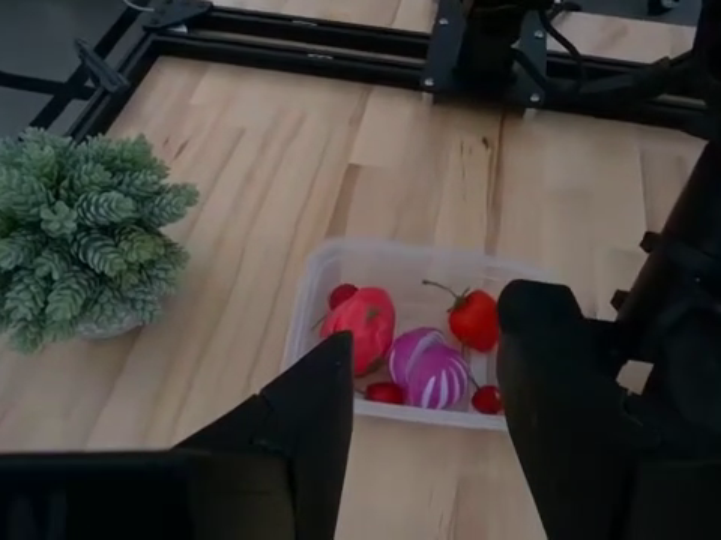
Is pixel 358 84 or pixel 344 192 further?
pixel 358 84

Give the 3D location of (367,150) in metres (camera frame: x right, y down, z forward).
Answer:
(0.007, -0.117, 0.478)

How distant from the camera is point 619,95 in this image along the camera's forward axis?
474 millimetres

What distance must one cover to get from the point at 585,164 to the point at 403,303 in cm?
23.9

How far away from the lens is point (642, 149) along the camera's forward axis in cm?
47.3

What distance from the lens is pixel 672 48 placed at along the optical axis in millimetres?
554

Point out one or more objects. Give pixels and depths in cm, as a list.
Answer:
- purple-striped ball (427, 369): 31.4 cm
- strawberry (473, 318): 34.5 cm

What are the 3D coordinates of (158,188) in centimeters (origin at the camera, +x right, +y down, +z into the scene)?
(-13.2, -5.4, 32.5)

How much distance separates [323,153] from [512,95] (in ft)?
0.65

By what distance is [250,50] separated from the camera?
540 millimetres

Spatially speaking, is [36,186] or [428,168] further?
[428,168]

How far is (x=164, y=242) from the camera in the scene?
1.095 feet

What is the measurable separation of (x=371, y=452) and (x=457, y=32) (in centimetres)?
44.6

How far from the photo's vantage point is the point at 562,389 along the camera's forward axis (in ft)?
0.25

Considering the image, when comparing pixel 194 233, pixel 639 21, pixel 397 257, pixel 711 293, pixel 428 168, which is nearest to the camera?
pixel 711 293

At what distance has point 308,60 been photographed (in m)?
0.53

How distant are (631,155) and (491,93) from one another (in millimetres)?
152

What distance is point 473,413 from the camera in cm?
31.7
